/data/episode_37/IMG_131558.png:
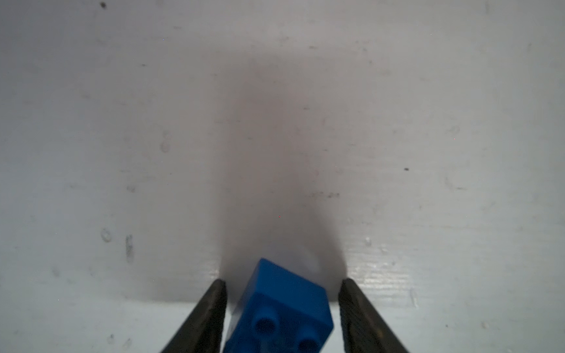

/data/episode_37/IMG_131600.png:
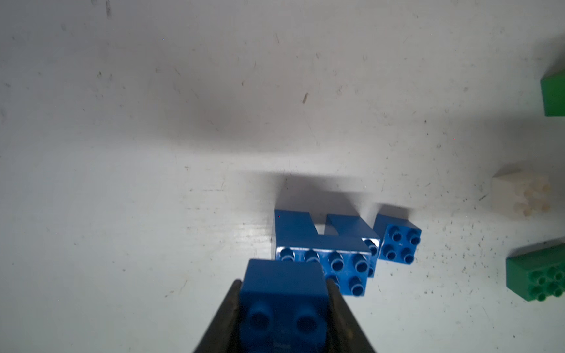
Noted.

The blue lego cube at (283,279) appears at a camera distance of 0.09m.
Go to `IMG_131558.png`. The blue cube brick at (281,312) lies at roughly 0.08m from the camera.
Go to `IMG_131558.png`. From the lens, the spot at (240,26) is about 0.07m away.
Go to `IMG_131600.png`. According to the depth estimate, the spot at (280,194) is 0.19m from the camera.
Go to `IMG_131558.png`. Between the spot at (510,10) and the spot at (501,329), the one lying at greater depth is the spot at (501,329).
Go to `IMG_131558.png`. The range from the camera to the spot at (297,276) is 0.10m.
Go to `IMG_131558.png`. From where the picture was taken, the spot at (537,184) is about 0.08m away.
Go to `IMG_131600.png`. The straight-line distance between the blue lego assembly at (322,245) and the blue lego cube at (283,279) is 0.07m.
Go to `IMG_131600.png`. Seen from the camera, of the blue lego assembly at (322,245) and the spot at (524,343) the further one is the spot at (524,343).
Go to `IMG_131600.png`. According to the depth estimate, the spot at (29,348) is 0.21m from the camera.
